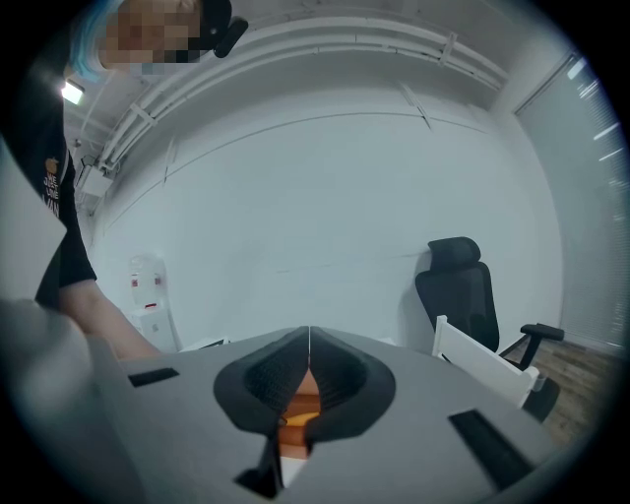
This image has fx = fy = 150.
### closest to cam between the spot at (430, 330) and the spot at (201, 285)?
the spot at (430, 330)

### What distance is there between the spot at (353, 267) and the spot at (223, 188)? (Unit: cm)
about 102.3 cm

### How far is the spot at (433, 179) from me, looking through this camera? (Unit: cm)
about 76.8 cm

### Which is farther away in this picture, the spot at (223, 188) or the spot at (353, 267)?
the spot at (223, 188)

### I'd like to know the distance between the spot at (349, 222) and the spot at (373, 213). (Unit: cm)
about 15.1 cm

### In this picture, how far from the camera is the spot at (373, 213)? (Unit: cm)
about 80.1 cm

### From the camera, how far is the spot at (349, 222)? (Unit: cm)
about 81.2 cm

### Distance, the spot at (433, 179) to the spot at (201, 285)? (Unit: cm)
about 175.0 cm

